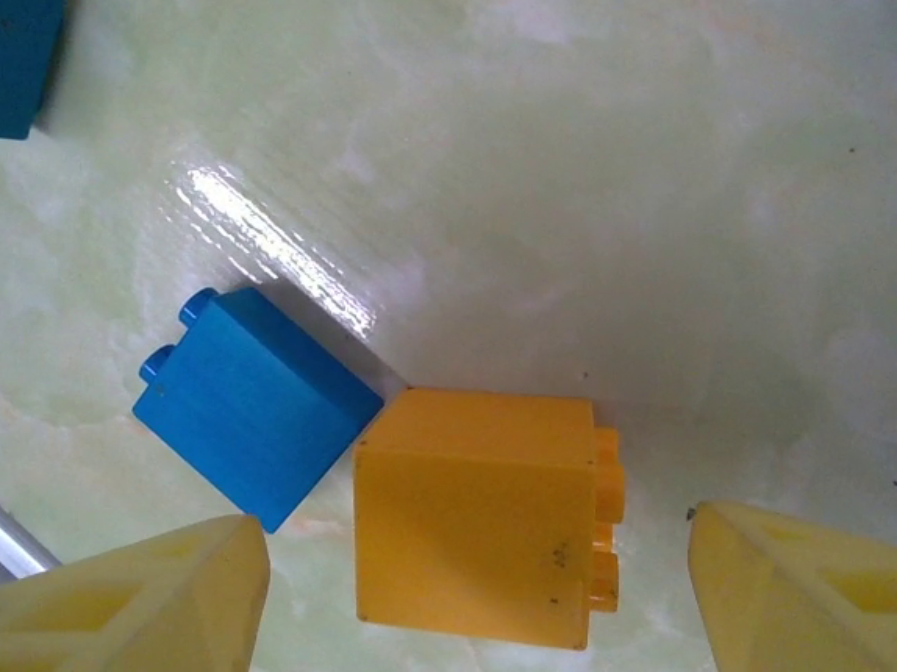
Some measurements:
If you crop this photo from the top edge downward, is the blue block located at (255, 399) the last of the two to be cut away, compared with the yellow block located at (486, 516)?
a: no
b: yes
a
From the camera's view, which side of the yellow block located at (486, 516) faces away from the blue block located at (255, 399), left or right, so a sideways reach there won't hit the blue block located at (255, 399)?
a: right
b: left
a
If the aim is to nudge the blue block located at (255, 399) so it ends up further from the yellow block located at (486, 516), should the gripper contact the blue block located at (255, 399) on its left or right side from the camera's perspective?
a: left
b: right
b
